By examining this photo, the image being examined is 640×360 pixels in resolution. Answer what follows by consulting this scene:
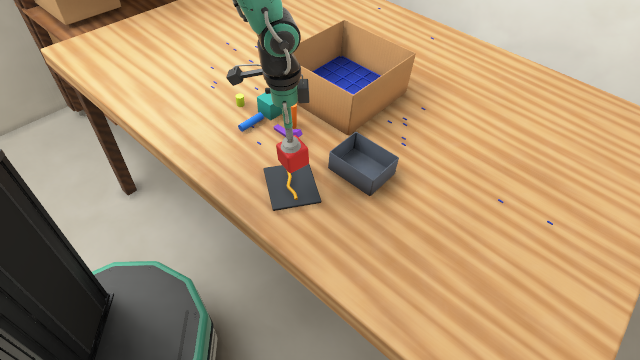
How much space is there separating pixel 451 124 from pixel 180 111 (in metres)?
0.80

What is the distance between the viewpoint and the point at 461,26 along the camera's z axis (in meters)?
2.27

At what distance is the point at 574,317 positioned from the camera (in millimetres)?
822

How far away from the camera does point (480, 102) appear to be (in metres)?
1.29

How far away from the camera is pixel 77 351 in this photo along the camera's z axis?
1.11 meters

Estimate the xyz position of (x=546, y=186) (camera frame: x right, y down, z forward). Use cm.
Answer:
(59.1, 1.7, 106.1)

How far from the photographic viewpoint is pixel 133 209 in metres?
1.85

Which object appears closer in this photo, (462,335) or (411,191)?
(462,335)

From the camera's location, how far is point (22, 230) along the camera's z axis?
0.89 meters

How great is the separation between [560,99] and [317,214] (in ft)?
3.07

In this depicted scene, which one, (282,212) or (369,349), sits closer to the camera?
(282,212)

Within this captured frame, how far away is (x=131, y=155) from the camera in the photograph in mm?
2079

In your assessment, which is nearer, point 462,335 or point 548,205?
point 462,335

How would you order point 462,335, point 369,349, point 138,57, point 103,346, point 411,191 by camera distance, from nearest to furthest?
point 462,335
point 411,191
point 103,346
point 138,57
point 369,349

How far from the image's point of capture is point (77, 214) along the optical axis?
1.82 meters

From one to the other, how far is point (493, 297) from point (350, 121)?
56.0 centimetres

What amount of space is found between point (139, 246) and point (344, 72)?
1126 mm

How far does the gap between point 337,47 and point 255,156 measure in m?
0.54

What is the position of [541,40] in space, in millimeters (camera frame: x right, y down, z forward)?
(1107, -697, 2033)

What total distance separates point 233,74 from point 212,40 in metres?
0.82

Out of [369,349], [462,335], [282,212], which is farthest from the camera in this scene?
[369,349]

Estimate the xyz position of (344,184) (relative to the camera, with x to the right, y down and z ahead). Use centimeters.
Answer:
(6.2, 1.1, 103.0)

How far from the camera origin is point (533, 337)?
79.0cm
